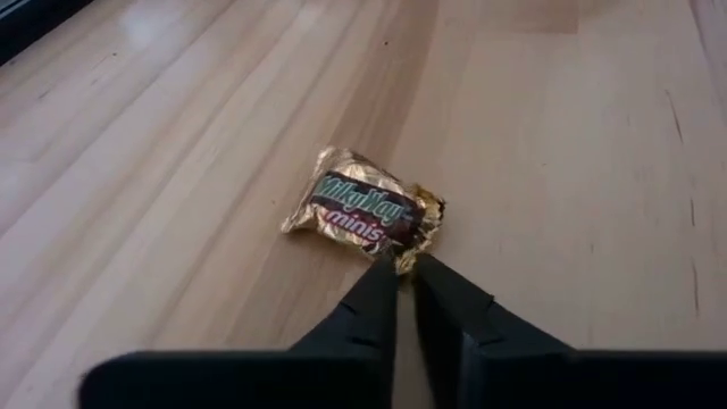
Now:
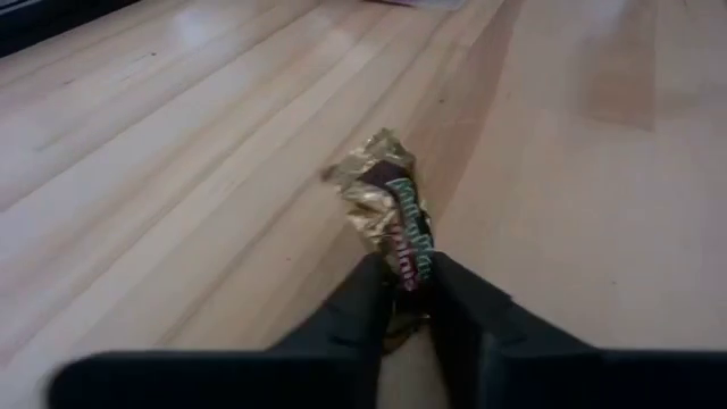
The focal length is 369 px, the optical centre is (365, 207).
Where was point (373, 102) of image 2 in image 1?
[324, 58]
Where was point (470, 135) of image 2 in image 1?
[415, 70]
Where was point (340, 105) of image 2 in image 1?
[294, 66]
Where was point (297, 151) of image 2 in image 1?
[262, 114]
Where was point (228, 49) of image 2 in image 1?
[183, 36]
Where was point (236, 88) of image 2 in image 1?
[198, 70]
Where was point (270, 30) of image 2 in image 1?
[219, 9]
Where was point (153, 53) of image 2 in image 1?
[114, 54]
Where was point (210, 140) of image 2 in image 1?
[184, 120]
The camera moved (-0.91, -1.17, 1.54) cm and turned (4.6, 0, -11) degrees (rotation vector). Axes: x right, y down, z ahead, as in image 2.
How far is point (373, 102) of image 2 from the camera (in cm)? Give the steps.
In image 1: (324, 58)
Lens distortion: small
Corrected for the turn = (324, 58) rotated by (-4.6, 0, 11) degrees = (351, 86)
Disparity in x = 351 - 373 = -22 px
Pixels from centre = 351 - 365 = -14 px
Depth = (focal length * move right - pixels from centre * move ahead) / disparity = (369 * (-0.91) - (-14) * 1.54) / (-22) = (-335.79 - (-21.56)) / (-22) = -314.23 / (-22) = 14.3 cm
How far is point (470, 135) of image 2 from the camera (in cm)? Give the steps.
In image 1: (415, 70)
Lens distortion: small
Corrected for the turn = (415, 70) rotated by (-4.6, 0, 11) degrees = (436, 114)
Disparity in x = 436 - 470 = -34 px
Pixels from centre = 436 - 365 = 71 px
Depth = (focal length * move right - pixels from centre * move ahead) / disparity = (369 * (-0.91) - 71 * 1.54) / (-34) = (-335.79 - 109.34) / (-34) = -445.13 / (-34) = 13.1 cm
